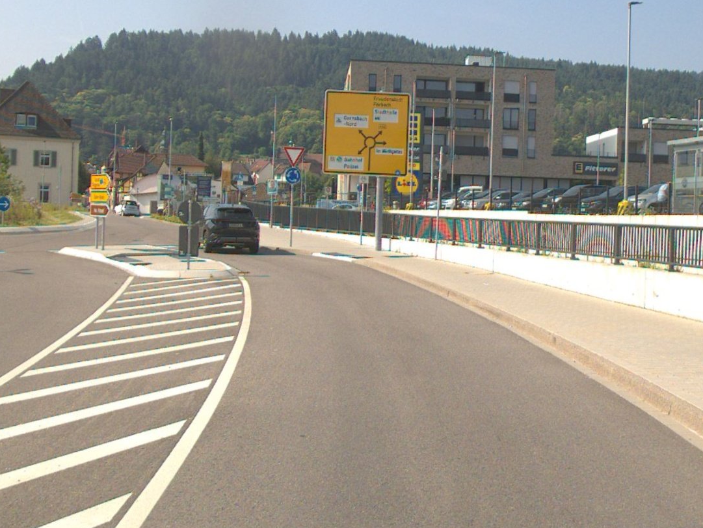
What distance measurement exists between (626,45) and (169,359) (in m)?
33.2

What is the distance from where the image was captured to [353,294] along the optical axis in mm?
21264

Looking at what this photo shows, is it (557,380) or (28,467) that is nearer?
(28,467)

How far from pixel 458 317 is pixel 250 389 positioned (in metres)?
7.73

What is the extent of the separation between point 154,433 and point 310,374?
10.3 ft

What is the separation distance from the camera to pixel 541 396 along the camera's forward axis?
31.2 feet

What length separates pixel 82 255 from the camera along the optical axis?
34066mm

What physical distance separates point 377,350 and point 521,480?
6.38m

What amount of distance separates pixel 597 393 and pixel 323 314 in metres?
8.08

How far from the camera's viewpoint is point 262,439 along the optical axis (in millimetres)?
7576

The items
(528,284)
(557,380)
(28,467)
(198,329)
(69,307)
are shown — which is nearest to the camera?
(28,467)

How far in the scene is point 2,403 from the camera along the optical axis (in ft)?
29.3

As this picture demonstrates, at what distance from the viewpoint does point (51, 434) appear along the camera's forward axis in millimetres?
7675

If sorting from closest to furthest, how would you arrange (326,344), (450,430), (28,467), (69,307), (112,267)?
(28,467) → (450,430) → (326,344) → (69,307) → (112,267)

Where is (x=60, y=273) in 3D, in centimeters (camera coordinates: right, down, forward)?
(-732, 22, 2708)

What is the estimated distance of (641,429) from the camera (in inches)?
311

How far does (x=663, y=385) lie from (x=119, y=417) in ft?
15.4

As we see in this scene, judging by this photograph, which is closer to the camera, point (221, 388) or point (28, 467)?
point (28, 467)

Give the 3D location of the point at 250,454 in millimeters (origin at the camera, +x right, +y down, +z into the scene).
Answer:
(-660, 1195, 7026)

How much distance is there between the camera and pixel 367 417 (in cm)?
840

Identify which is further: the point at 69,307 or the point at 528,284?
the point at 528,284

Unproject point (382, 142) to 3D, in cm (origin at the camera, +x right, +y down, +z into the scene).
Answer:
(114, -422, 3828)

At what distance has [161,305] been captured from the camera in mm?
18535
